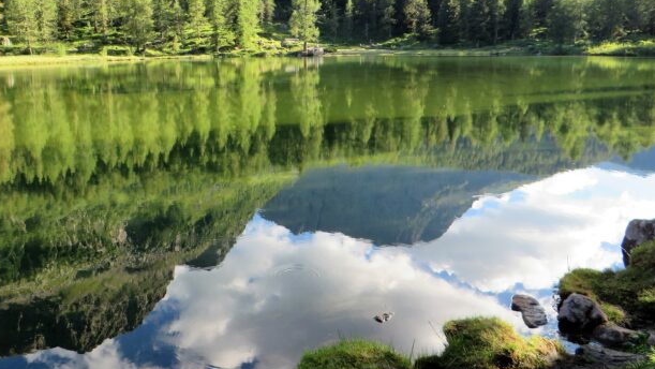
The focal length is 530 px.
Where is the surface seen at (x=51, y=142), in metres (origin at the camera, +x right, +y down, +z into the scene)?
(-13.60, -2.09, 25.36)

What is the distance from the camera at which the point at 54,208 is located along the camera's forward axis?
16.5 meters

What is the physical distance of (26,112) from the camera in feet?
112

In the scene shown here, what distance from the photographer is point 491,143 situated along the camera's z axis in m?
25.6

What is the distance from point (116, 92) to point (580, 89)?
1588 inches

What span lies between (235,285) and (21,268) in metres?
5.30

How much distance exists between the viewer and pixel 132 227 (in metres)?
15.0

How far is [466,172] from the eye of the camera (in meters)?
21.1

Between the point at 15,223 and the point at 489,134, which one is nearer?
the point at 15,223

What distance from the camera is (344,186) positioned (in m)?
19.4

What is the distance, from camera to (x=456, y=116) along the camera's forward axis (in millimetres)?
32383

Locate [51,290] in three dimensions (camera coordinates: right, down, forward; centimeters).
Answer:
(-599, 229, 1127)

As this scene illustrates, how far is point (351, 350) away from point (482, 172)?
1465 centimetres

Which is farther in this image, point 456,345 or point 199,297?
point 199,297

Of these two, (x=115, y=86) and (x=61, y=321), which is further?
(x=115, y=86)

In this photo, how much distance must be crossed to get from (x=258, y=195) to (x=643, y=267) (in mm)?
11164

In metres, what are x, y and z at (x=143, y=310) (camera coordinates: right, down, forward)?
(-3.75, 2.56, 10.65)

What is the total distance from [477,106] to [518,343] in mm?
30084

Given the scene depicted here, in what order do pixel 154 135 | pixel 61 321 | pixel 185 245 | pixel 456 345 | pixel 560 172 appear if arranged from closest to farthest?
pixel 456 345 < pixel 61 321 < pixel 185 245 < pixel 560 172 < pixel 154 135

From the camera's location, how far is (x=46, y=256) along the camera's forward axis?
42.6 ft

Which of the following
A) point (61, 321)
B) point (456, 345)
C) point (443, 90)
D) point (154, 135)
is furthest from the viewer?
point (443, 90)

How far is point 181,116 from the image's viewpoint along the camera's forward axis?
107 ft

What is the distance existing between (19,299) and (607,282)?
1211 centimetres
